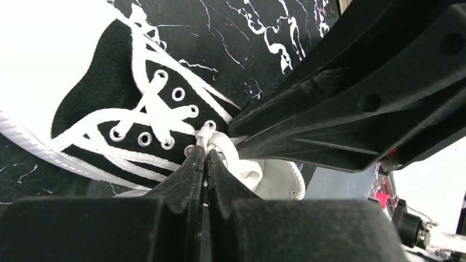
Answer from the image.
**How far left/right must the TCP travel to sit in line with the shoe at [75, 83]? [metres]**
Left 0.064 metres

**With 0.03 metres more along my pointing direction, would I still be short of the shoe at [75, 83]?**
Nope

